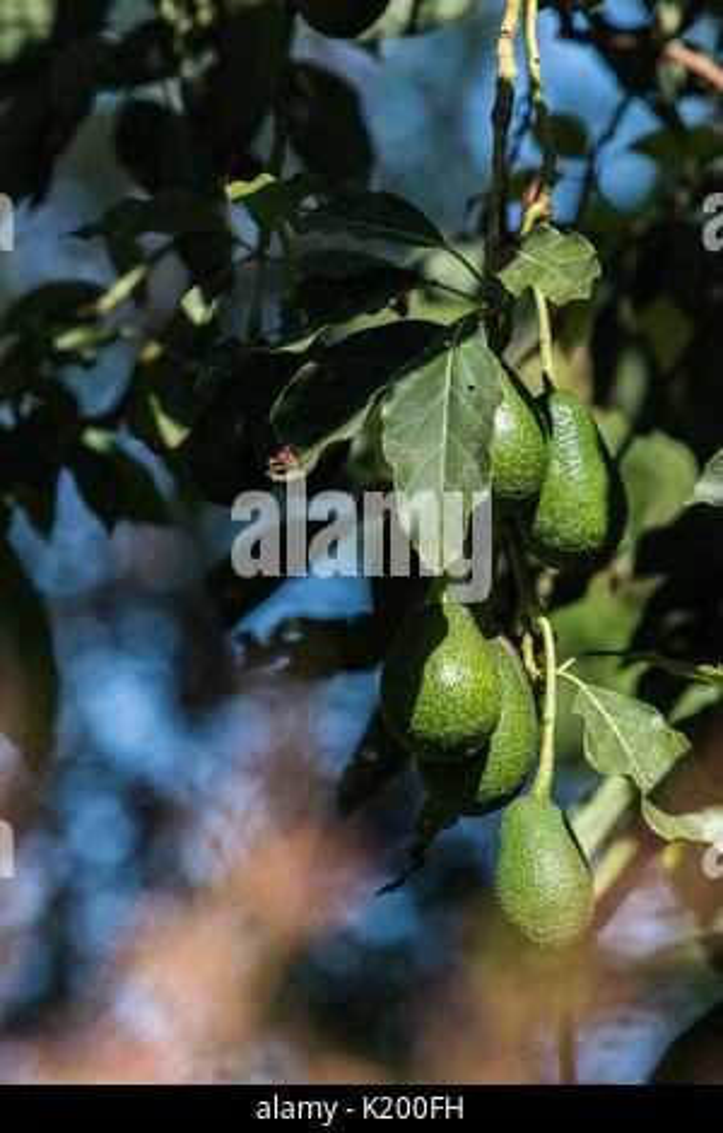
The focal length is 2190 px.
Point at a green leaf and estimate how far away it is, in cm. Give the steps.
Pixel: (444, 435)
Edge pixels: (425, 565), (461, 319)
Size in pixels = √((461 - 425)² + (565 - 319)²) = 249 px
Physical size ≈ 13.0 cm
Distance = focal length × physical size / size in pixels = 2190 × 13.0 / 249 = 114.3 cm
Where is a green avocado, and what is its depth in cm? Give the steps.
Pixel: (577, 490)
Edge pixels: (572, 394), (579, 567)
Size in pixels = √((579 - 572)² + (567 - 394)²) = 173 px
Physical size ≈ 9.6 cm
Distance = focal length × physical size / size in pixels = 2190 × 9.6 / 173 = 121.5 cm
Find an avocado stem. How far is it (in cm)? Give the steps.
Pixel: (531, 666)
Edge pixels: (516, 529), (548, 796)
Size in pixels = √((548 - 516)² + (796 - 529)²) = 269 px
Physical size ≈ 15.3 cm
Distance = focal length × physical size / size in pixels = 2190 × 15.3 / 269 = 124.6 cm
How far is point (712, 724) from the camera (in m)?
1.585
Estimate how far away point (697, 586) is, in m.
1.712
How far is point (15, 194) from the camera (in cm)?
181.5
